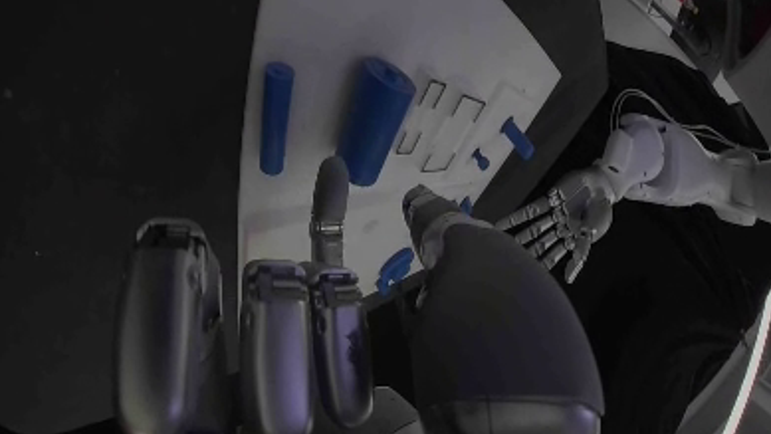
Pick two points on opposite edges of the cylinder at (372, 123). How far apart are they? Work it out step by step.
True span ≈ 3.0 cm
Opposite edges: (345, 112), (396, 134)
Span in pixels = √((396 - 345)² + (134 - 112)²) = 56 px
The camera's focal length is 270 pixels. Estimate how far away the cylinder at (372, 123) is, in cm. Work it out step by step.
Distance = focal length · true span / span in pixels = 270 · 3.0 / 56 = 14.5 cm
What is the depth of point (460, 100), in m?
0.184
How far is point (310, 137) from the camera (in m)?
0.156
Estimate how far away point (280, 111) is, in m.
0.115
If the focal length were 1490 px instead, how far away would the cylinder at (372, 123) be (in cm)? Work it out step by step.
Distance = focal length · true span / span in pixels = 1490 · 3.0 / 56 = 79.8 cm
